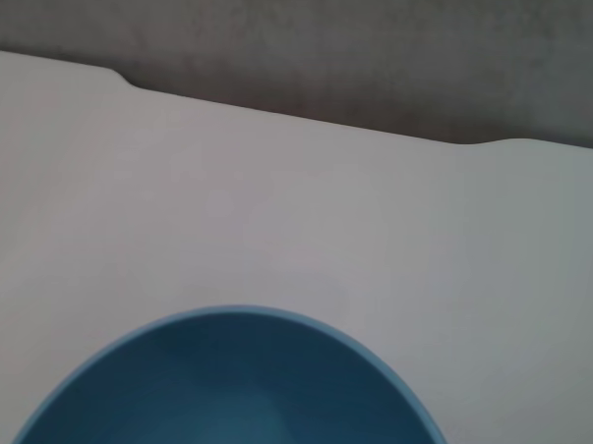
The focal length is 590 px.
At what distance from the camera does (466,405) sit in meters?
0.307

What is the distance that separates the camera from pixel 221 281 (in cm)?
38.5

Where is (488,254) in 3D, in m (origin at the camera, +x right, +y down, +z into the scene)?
(0.125, 0.022, 0.388)

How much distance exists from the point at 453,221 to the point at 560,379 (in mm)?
133

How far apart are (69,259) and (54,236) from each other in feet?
0.101

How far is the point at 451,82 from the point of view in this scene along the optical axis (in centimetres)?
49.0

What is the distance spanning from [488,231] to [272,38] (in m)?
0.259

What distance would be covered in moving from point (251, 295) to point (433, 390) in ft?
0.408

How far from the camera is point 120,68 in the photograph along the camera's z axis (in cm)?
62.9

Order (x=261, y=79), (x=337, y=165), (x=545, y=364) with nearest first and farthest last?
(x=545, y=364), (x=337, y=165), (x=261, y=79)

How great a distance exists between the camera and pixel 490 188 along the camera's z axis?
44.0 cm

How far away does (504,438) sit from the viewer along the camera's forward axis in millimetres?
292

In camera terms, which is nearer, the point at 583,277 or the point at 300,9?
the point at 583,277

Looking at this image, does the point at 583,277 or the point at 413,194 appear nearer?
the point at 583,277

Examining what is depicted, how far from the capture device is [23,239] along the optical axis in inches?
16.87

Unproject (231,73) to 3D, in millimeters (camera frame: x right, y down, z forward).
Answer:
(-62, -143, 572)

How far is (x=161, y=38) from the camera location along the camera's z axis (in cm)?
58.1

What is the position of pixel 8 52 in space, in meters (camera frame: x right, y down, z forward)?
(-0.317, -0.187, 0.669)

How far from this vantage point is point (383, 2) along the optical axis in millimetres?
469

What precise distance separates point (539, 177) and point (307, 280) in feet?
0.656

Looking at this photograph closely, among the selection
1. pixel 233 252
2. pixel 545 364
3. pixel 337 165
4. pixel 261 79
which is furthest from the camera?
pixel 261 79

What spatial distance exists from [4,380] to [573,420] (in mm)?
303

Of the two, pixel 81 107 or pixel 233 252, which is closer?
pixel 233 252
